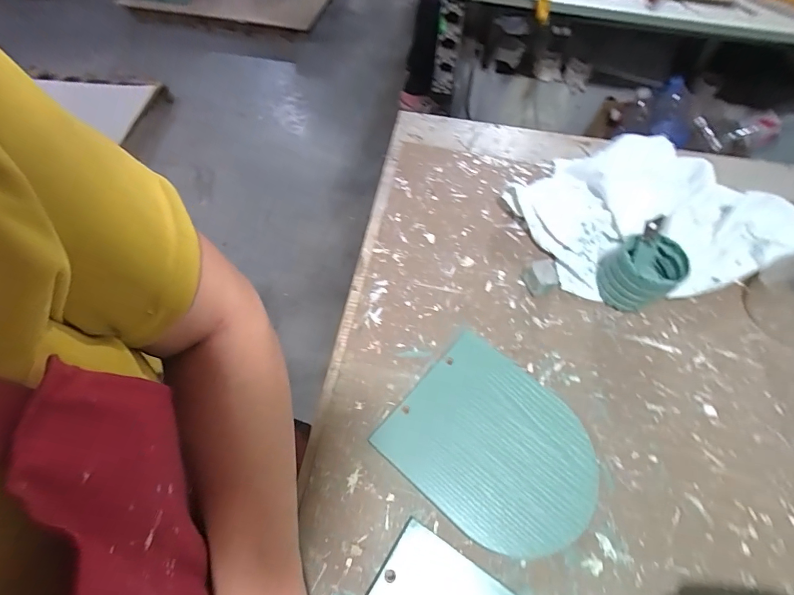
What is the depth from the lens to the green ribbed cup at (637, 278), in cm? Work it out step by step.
Edge pixels: (596, 272), (689, 271)
Actual span across the line of sight ≈ 9.7 cm
Span in pixels = √((689 − 596)² + (272 − 271)²) = 93 px
Focal length ≈ 400 px
Distance from the camera = focal length × actual span ÷ span in pixels = 400 × 9.7 ÷ 93 = 41.7 cm
